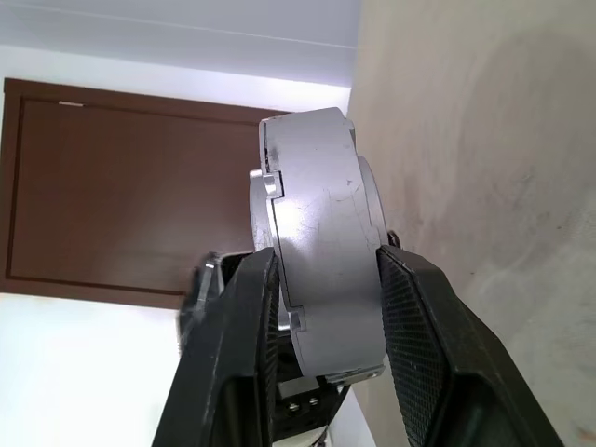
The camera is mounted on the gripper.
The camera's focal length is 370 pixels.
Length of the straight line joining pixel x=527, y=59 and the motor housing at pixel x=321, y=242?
12.3cm
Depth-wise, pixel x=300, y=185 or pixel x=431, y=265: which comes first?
pixel x=431, y=265
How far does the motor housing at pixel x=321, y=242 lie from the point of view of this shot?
9.7cm
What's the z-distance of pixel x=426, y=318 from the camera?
6.8cm
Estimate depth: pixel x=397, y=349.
8.4cm
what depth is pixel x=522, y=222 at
14.7cm
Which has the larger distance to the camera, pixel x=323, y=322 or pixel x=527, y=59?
pixel x=527, y=59
